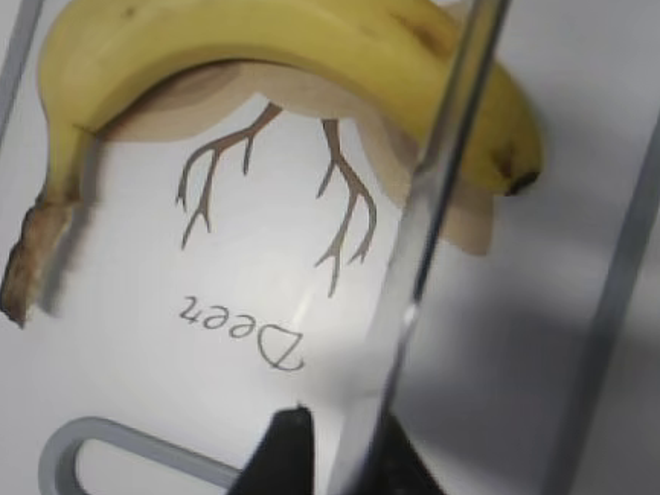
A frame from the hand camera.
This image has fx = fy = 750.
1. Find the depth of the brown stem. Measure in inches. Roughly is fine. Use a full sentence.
The distance from the camera to the brown stem comes out to 10 in.
